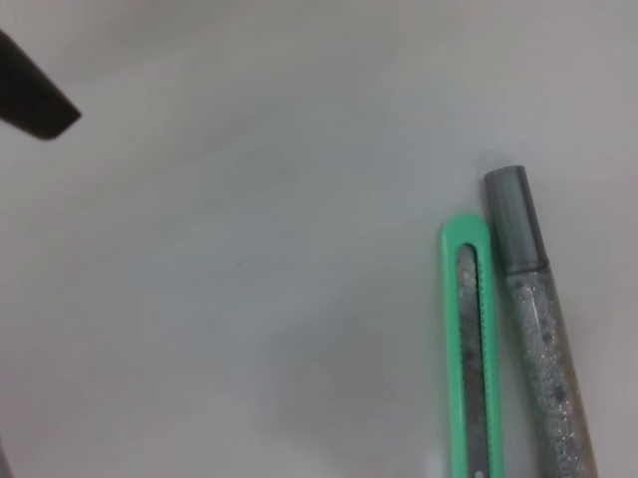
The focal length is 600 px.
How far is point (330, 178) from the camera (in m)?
0.20
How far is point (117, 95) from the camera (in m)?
0.20
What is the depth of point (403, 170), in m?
0.20
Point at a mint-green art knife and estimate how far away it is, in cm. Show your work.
Location: (469, 278)
Endpoints: (447, 347), (497, 345)
Apparent size = sqrt((497 - 447)**2 + (347 - 345)**2) = 50 px
Physical size ~ 1.5 cm
Depth = focal length * physical size / apparent size = 600 * 1.5 / 50 = 18.0 cm
